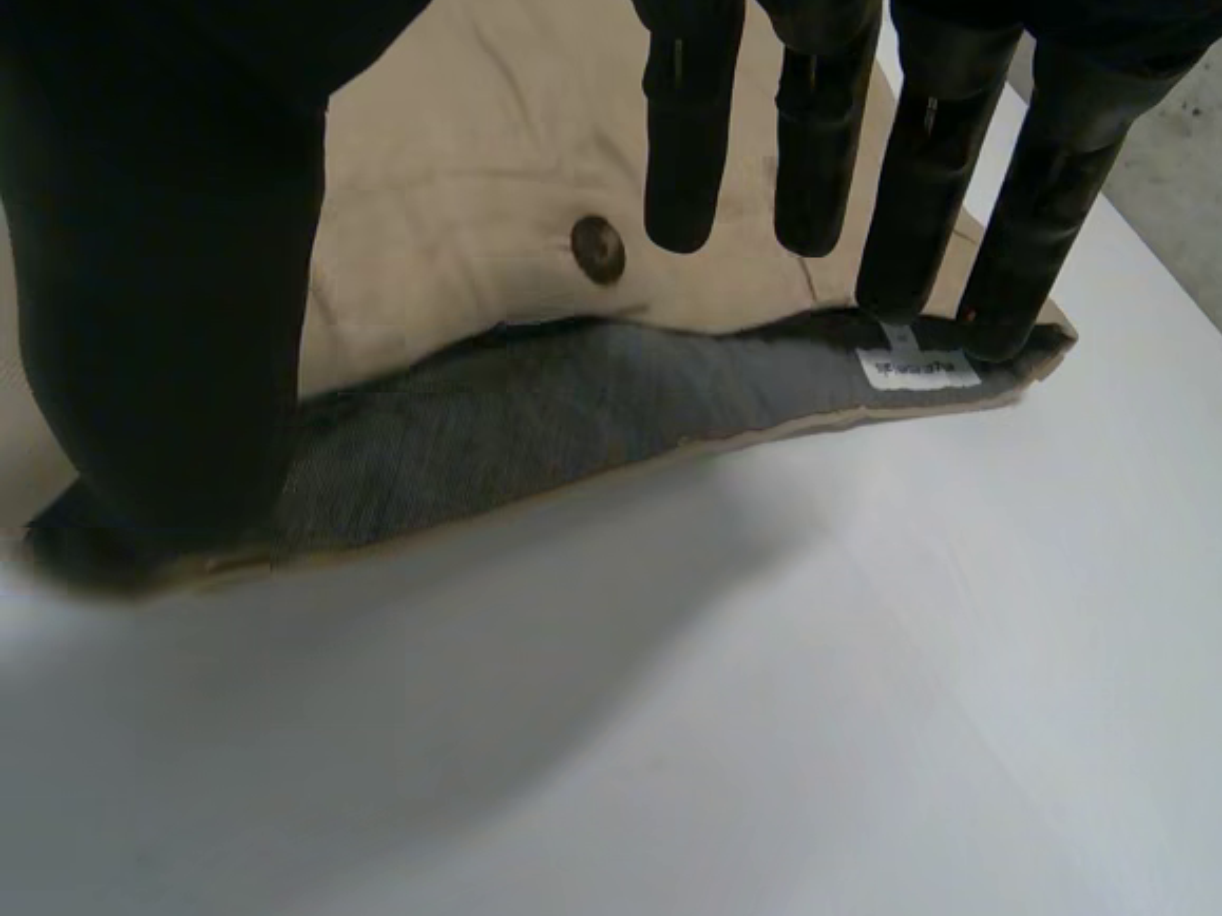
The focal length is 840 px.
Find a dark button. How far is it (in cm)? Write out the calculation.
Pixel: (598, 245)
Edge pixels: (574, 225), (622, 273)
Size in pixels = sqrt((622 - 574)**2 + (273 - 225)**2) = 68 px
Real size ~ 1.8 cm
Distance from the camera = focal length * real size / size in pixels = 840 * 1.8 / 68 = 22.2 cm
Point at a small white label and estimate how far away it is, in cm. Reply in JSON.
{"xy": [902, 368], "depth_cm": 30.3}
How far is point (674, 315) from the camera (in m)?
0.235
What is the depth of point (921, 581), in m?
0.252
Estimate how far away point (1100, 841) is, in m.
0.239
